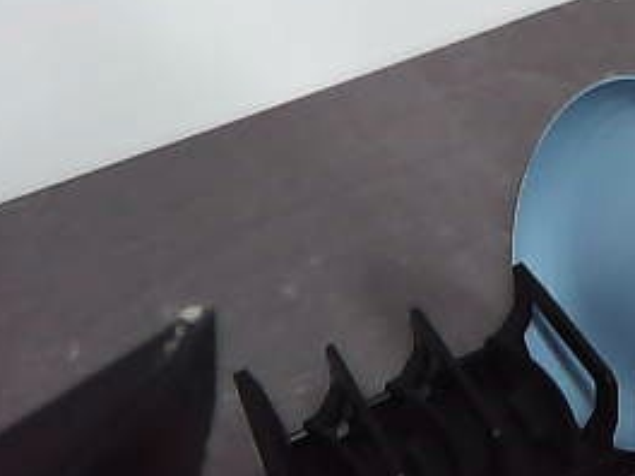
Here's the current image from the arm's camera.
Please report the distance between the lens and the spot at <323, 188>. 84.9 cm
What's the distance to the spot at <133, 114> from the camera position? 91.6 cm
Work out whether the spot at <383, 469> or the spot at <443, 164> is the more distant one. The spot at <443, 164>
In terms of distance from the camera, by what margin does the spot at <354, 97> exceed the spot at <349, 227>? 12.7 cm
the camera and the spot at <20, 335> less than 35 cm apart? No
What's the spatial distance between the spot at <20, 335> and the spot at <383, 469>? 30.1 cm
